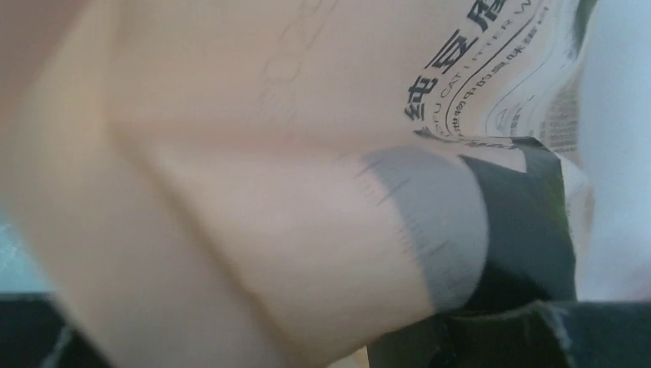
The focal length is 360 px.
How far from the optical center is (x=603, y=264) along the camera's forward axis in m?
0.259

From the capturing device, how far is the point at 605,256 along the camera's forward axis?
0.259 m

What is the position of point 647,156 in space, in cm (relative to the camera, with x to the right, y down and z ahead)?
(22.7, -2.0, 25.6)

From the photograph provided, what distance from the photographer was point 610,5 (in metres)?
0.258

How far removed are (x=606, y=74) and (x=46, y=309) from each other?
0.332 meters

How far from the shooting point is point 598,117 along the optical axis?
0.259 metres

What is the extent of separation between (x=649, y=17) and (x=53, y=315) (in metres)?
0.361

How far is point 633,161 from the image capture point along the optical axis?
25.7cm

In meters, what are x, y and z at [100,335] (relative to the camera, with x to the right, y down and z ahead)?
(-0.023, 0.015, 0.036)

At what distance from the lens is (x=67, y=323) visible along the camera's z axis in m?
0.033

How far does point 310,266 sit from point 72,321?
26mm

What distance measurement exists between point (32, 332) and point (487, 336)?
48mm

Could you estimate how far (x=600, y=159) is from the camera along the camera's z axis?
0.259 meters

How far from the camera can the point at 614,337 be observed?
32 mm

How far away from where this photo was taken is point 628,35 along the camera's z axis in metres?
0.257

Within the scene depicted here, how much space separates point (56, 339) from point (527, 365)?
0.045 meters

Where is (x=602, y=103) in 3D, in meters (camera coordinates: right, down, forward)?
(0.198, -0.057, 0.258)
